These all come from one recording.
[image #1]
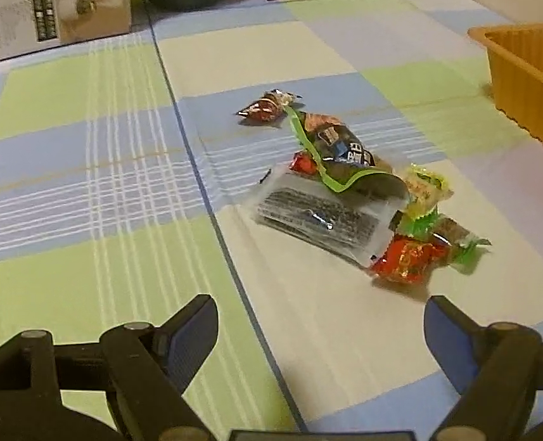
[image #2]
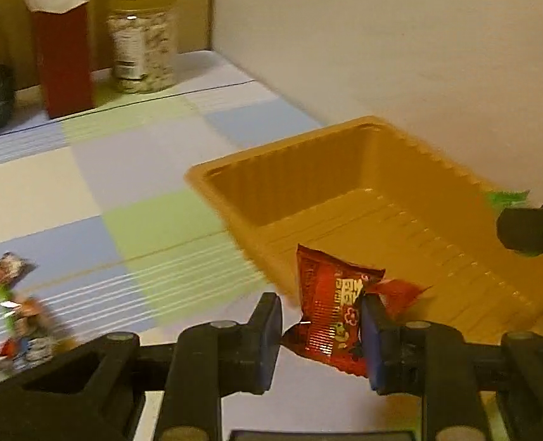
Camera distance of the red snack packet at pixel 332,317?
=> It's roughly 14.5 cm from the lens.
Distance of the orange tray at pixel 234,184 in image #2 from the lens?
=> Somewhere near 38.4 cm.
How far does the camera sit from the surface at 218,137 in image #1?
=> I'd say 35.3 cm.
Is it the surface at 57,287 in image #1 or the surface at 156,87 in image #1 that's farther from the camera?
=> The surface at 156,87 in image #1 lies farther out.
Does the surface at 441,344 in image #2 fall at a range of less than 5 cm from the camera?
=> No
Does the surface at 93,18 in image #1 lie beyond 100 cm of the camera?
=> No
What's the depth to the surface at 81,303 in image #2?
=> The depth is 33.7 cm.
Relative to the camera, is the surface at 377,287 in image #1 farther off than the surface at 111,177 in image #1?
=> No
